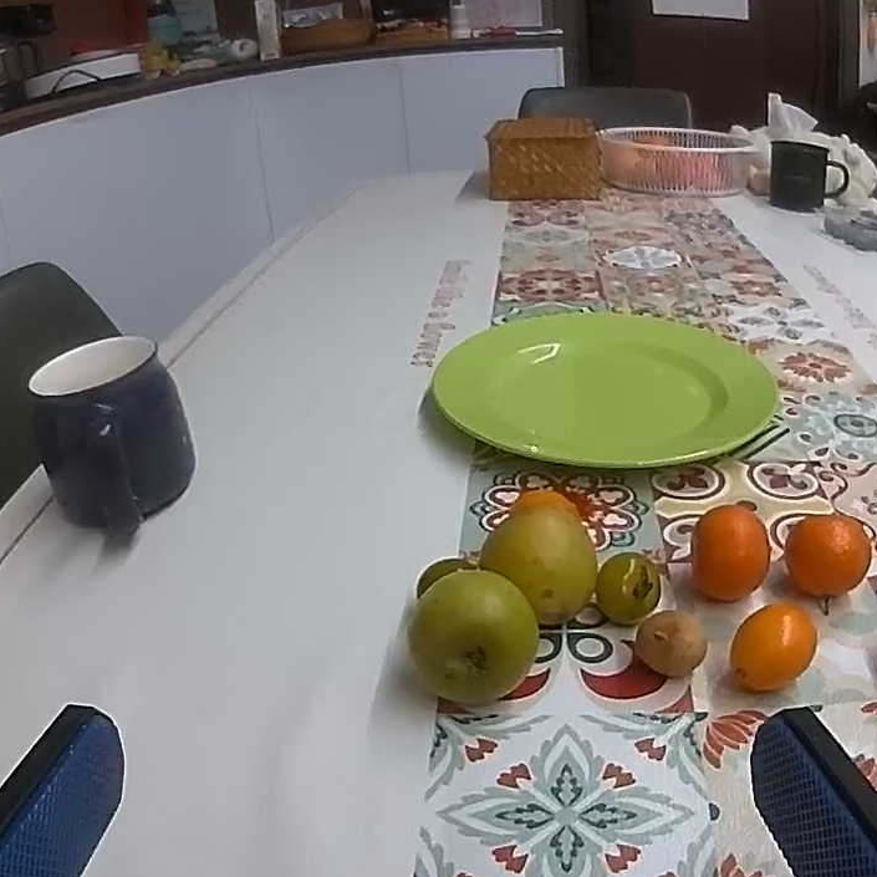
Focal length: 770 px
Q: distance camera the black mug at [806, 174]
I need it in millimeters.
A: The camera is 919mm from the black mug at [806, 174].
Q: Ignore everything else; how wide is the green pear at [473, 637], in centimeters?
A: About 4.8cm.
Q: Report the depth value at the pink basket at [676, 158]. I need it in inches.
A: Depth: 39.3in.
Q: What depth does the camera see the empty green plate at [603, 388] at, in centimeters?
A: Somewhere near 49.4cm.
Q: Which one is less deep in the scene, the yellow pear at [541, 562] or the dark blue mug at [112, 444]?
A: The yellow pear is nearer the lens.
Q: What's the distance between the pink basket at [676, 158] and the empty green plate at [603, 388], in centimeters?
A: Roughly 69.7cm.
